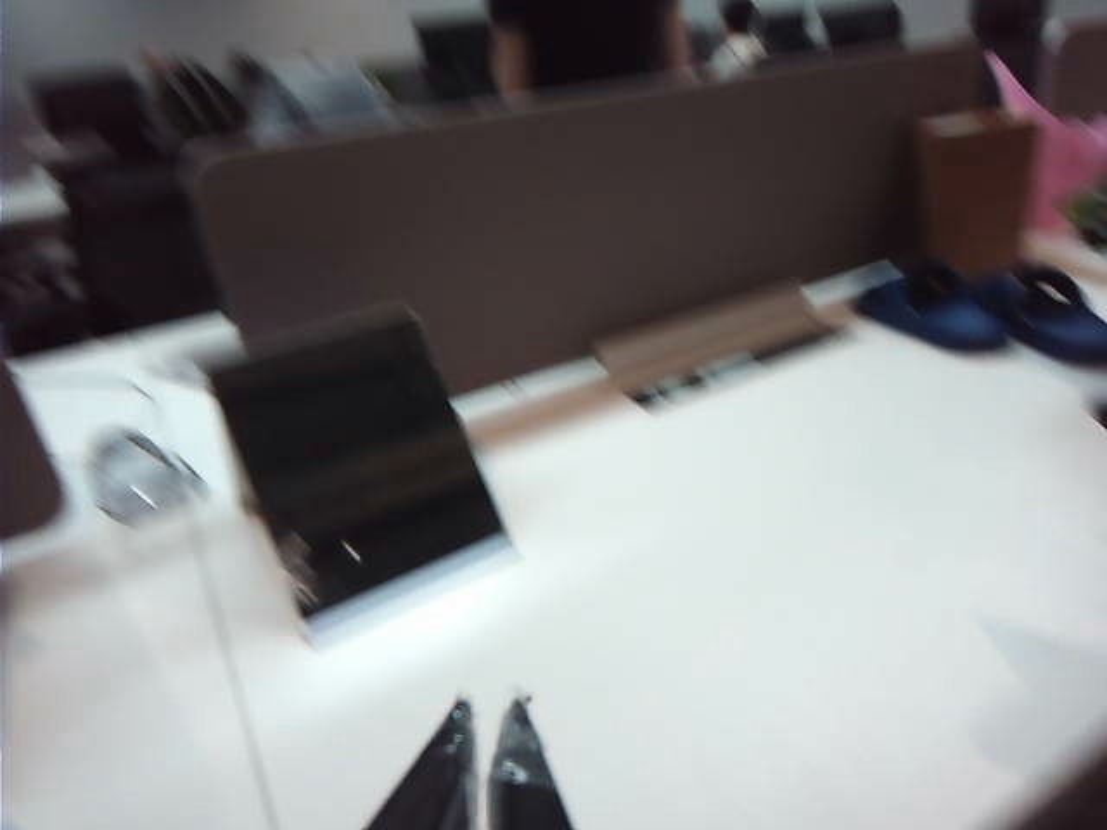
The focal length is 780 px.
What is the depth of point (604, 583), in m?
0.667
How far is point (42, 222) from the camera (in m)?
3.082
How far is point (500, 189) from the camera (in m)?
0.907
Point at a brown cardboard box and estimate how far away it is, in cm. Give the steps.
Location: (974, 154)
Endpoints: (921, 193), (1028, 193)
Apparent size = 1028 − 921 = 107 px
True size ≈ 15.8 cm
Distance from the camera = focal length × true size / apparent size = 780 × 15.8 / 107 = 115.2 cm
